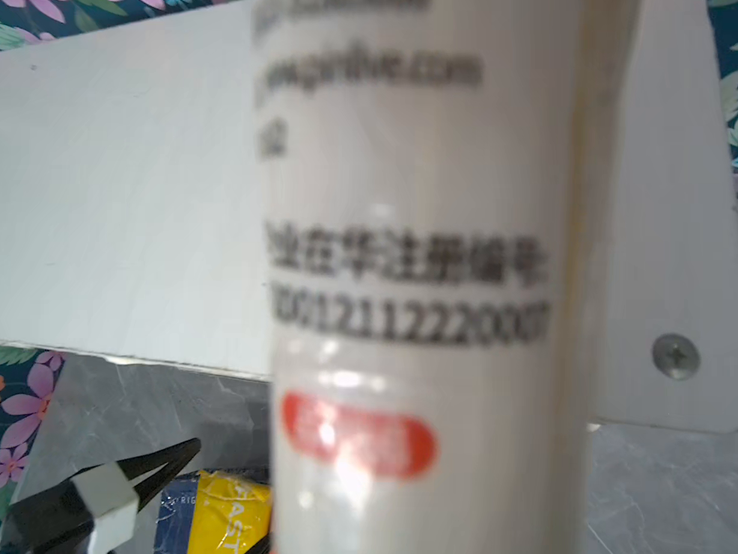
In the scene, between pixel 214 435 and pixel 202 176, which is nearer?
pixel 202 176

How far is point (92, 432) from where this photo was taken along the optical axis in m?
0.650

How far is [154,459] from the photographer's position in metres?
0.322

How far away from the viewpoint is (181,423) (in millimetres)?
595

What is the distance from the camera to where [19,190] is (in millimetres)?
255

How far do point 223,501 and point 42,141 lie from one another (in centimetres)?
34.3

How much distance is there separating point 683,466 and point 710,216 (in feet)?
1.216

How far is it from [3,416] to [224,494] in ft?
1.711

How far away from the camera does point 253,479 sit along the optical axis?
455mm

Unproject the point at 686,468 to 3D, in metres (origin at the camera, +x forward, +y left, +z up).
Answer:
(0.366, -0.303, -0.172)

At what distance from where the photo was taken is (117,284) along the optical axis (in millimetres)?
198

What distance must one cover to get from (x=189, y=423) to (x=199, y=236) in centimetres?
48.4

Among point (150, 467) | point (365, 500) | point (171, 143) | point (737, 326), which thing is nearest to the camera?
point (365, 500)

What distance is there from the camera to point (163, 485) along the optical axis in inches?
13.34

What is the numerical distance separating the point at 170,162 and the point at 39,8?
0.396 m

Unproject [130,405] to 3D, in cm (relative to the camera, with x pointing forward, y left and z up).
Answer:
(63.9, 35.0, -17.7)

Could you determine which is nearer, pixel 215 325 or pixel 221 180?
pixel 215 325

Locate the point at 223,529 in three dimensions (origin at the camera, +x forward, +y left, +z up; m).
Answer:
(0.425, 0.142, -0.236)

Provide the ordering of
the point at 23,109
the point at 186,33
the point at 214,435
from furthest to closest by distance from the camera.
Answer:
the point at 214,435
the point at 23,109
the point at 186,33

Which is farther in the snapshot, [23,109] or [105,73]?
[23,109]

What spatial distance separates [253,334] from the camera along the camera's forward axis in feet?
0.525

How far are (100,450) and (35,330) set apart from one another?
0.522 meters

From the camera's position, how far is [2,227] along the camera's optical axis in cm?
24.9
